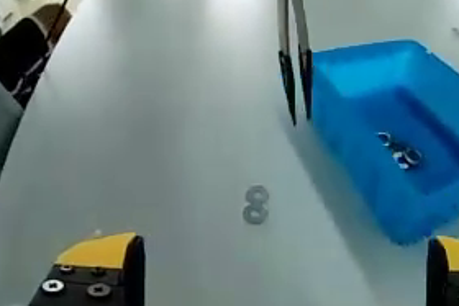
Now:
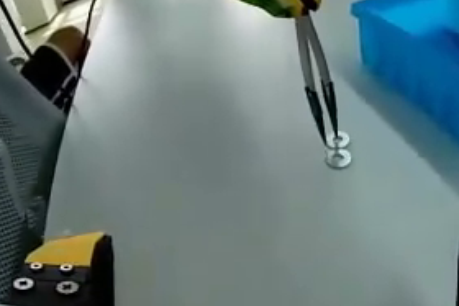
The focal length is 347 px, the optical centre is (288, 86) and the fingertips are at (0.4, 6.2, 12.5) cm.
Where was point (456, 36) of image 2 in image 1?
[410, 101]
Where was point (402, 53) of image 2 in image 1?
[341, 117]
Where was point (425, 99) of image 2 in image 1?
[354, 168]
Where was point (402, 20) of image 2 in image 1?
[351, 80]
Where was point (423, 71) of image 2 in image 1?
[358, 141]
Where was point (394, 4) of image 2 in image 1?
[348, 59]
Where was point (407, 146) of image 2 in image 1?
[325, 211]
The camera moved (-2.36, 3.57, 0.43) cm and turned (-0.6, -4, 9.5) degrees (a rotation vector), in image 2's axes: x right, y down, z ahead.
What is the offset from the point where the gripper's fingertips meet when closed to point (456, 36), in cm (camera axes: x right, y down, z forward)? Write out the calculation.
Same point in image 1: (410, 101)
Lens distortion: too large to triangulate
Depth by eye ≈ 31.0 cm
Right of the camera ≈ 16.4 cm
Down from the camera ≈ -4.9 cm
From the fingertips = (right, down, depth) − fingertips = (16.4, -4.9, 31.0) − (0.4, 6.2, 12.5) = (16.0, -11.1, 18.5) cm
Is that point where the fingertips would close? no
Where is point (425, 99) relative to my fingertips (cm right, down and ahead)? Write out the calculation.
Same point in image 1: (354, 168)
Lens distortion: small
Without the rotation = (354, 168) rotated by (0.6, 4, -9.5) degrees = (392, 151)
Disparity in y = 151 − 99 = 52 px
Pixels from centre = 151 − 86 = 65 px
Depth = (focal length × move down − pixels from centre × move ahead) ÷ disparity = (347 × 3.57 − 65 × 0.43) ÷ 52 = (1238.79 − 27.95) ÷ 52 = 1210.84 ÷ 52 = 23.3 cm
Right of the camera ≈ 9.7 cm
Down from the camera ≈ 0.9 cm
From the fingertips = (right, down, depth) − fingertips = (9.7, 0.9, 23.3) − (0.4, 6.2, 12.5) = (9.3, -5.3, 10.8) cm
Is that point where the fingertips would close? no
